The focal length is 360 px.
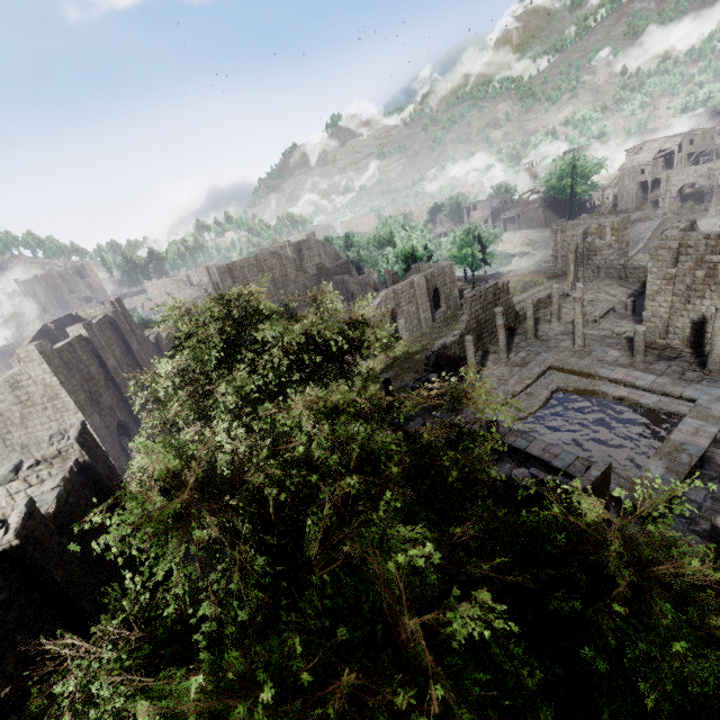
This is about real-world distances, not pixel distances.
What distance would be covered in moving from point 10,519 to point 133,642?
8405 millimetres

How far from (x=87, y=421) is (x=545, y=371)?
3183cm

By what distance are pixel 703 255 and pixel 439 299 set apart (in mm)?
26473

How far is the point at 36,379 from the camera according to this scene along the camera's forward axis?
2405 cm

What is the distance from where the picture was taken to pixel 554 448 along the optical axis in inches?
668

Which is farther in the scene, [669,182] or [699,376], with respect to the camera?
[669,182]

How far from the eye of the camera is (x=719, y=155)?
221 ft

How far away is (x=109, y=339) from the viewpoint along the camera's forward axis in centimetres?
3114

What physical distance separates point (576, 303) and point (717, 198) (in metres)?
53.6

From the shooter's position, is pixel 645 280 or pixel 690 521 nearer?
pixel 690 521

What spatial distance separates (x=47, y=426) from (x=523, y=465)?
31.3m

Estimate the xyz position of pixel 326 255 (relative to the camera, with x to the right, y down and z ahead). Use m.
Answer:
(-5.58, -17.51, 60.56)

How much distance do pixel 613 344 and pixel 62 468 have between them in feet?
102

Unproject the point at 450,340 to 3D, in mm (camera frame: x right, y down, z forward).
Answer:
(6556, -1425, 26062)

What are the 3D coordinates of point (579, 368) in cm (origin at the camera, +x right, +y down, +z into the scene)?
(1363, 52, 2231)

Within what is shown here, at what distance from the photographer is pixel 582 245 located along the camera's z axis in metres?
33.4

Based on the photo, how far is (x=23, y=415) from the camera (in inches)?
992

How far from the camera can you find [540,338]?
28.0 m

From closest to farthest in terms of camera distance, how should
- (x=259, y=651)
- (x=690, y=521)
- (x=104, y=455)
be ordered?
(x=259, y=651) → (x=690, y=521) → (x=104, y=455)

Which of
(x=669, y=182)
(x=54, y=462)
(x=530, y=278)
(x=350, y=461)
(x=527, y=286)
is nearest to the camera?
(x=350, y=461)

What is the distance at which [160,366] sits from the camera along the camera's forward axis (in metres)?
14.6

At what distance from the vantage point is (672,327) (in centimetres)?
2262

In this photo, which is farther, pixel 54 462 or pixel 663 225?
pixel 663 225
